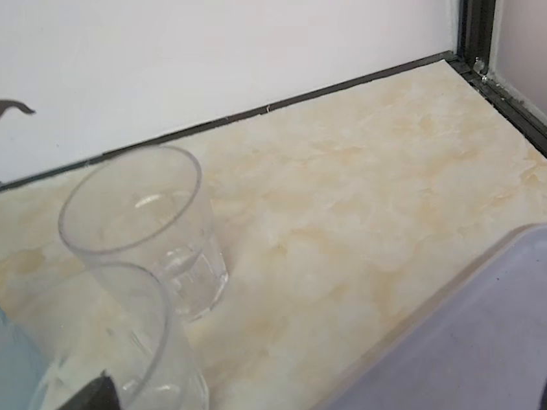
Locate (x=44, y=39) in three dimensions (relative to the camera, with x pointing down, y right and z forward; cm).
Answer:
(-15.1, -21.6, 43.6)

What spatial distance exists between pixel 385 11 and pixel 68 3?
1.050 ft

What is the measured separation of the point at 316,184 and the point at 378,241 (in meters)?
0.078

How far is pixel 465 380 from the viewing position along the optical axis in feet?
0.796

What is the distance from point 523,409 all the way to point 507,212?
0.129m

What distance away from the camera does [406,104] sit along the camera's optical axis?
0.416m

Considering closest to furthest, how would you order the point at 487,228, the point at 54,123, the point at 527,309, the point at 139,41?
the point at 527,309, the point at 487,228, the point at 139,41, the point at 54,123

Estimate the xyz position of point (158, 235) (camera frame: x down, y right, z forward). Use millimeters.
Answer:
(13, -59, 247)

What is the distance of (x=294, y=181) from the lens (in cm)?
38.1

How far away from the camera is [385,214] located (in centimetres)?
33.1

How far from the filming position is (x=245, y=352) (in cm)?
28.9

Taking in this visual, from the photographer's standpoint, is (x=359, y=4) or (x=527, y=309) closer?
(x=527, y=309)

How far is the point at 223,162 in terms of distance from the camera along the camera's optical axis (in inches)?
16.51

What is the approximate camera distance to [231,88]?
1.599 ft

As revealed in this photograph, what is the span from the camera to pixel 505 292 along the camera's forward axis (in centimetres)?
26.7

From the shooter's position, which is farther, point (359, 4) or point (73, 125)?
point (73, 125)

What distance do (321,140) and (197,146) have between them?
0.126 meters

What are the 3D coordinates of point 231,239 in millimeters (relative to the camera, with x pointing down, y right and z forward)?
(23, -30, 355)

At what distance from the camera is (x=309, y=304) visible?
0.984ft

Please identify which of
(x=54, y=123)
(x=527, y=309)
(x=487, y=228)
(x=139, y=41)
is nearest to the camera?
(x=527, y=309)

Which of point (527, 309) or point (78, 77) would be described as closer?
point (527, 309)

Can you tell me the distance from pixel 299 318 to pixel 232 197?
0.129 metres

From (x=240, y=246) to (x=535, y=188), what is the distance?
0.230 m
